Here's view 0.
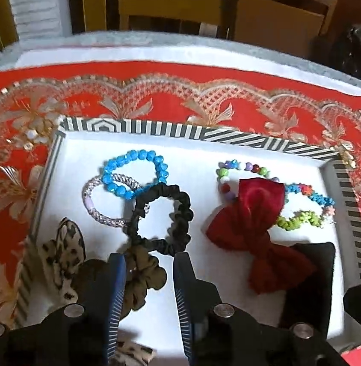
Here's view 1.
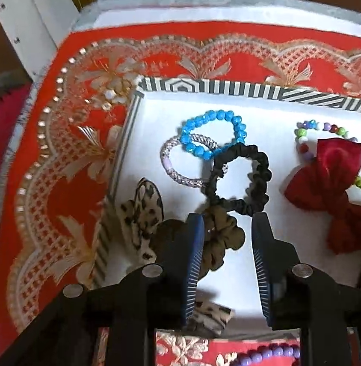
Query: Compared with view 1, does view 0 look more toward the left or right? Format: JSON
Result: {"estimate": "right"}
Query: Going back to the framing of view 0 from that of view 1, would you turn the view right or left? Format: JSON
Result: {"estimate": "right"}
